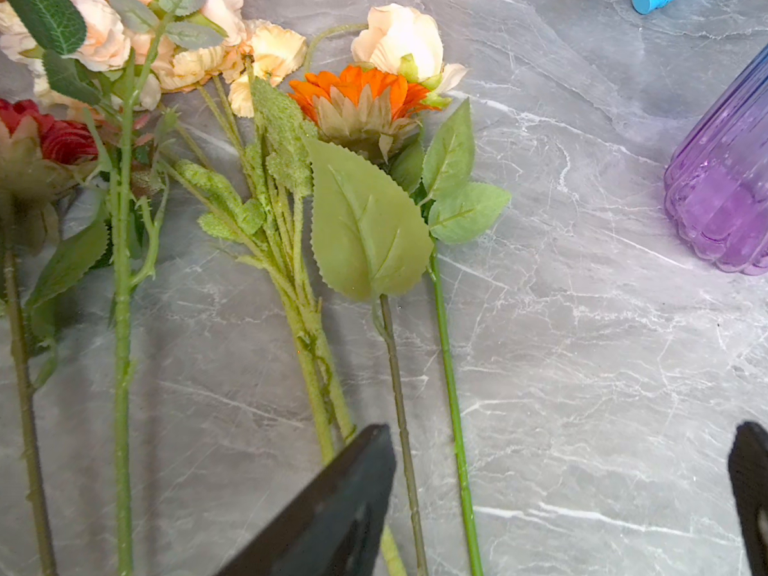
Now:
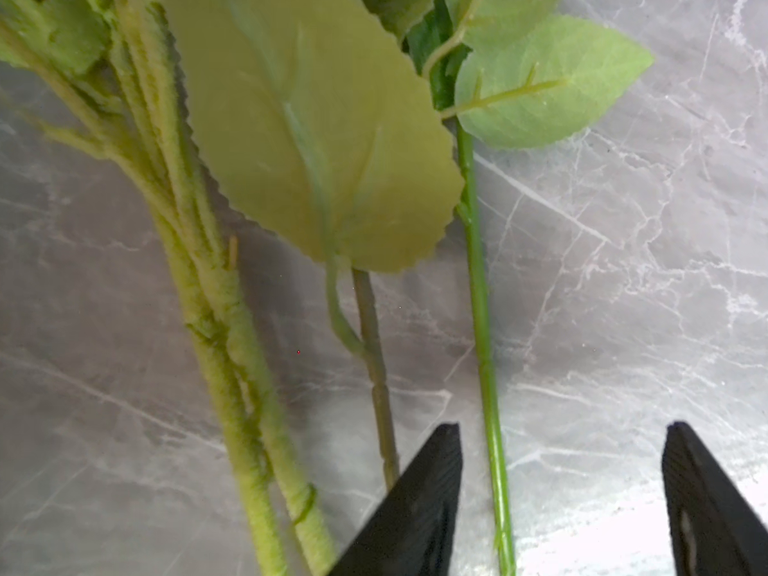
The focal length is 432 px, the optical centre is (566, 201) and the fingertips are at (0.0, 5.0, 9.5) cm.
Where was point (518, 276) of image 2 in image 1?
[462, 310]
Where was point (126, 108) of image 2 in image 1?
[269, 247]
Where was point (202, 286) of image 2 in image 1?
[304, 320]
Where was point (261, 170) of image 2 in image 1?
[340, 258]
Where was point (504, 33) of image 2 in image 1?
[448, 192]
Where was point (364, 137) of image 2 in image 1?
[392, 234]
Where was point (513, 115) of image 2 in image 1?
[455, 226]
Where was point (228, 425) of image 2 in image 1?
[312, 390]
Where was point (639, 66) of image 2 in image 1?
[507, 198]
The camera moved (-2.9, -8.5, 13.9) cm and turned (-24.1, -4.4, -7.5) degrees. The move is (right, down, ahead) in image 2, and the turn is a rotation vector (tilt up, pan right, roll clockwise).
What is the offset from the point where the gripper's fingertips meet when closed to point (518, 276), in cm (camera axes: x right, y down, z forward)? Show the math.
Same point in image 1: (462, 310)
Lens distortion: small
With the camera's turn undone = (462, 310) rotated by (24.1, 4.4, 7.5) degrees = (497, 113)
Disparity in y = 113 - 276 = -163 px
Pixels from centre = 113 - 201 = -88 px
Depth = (focal length * move down - pixels from centre * move ahead) / disparity = (432 * (-8.5) - (-88) * 13.9) / (-163) = (-3672 - (-1223.2)) / (-163) = -2448.8 / (-163) = 15.0 cm
Right of the camera ≈ -1.7 cm
Down from the camera ≈ 2.4 cm
Offset = (right, down, depth) - fingertips = (-1.7, 2.4, 15.0) - (0.0, 5.0, 9.5) = (-1.7, -2.6, 5.5) cm
Between the fingers? no
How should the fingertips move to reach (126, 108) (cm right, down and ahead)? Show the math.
Same point in image 1: (269, 247)
Lens distortion: small
With the camera's turn undone = (269, 247) rotated by (24.1, 4.4, 7.5) degrees = (308, 24)
Disparity in x = 308 - 126 = 182 px
Pixels from centre = 308 - 566 = -258 px
Depth = (focal length * move right - pixels from centre * move ahead) / disparity = (432 * (-2.9) - (-258) * 13.9) / 182 = (-1252.8 - (-3586.2)) / 182 = 2333.4 / 182 = 12.8 cm
Right of the camera ≈ -13.1 cm
Down from the camera ≈ -2.6 cm
Offset = (right, down, depth) - fingertips = (-13.1, -2.6, 12.8) - (0.0, 5.0, 9.5) = (-13.1, -7.6, 3.3) cm
Between the fingers? no
